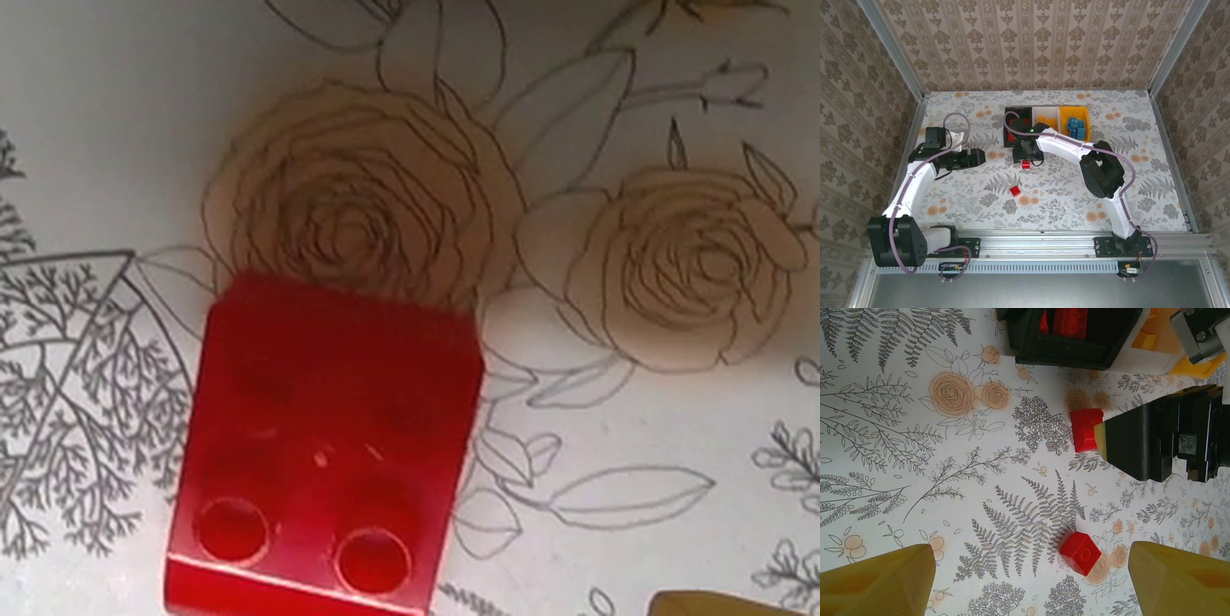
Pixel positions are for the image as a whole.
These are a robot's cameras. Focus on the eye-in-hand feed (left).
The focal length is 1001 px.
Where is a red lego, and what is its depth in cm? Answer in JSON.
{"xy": [325, 466], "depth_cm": 11.2}
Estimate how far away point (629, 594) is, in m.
0.132
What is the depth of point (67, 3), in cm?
12.6
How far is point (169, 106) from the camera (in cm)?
12.7
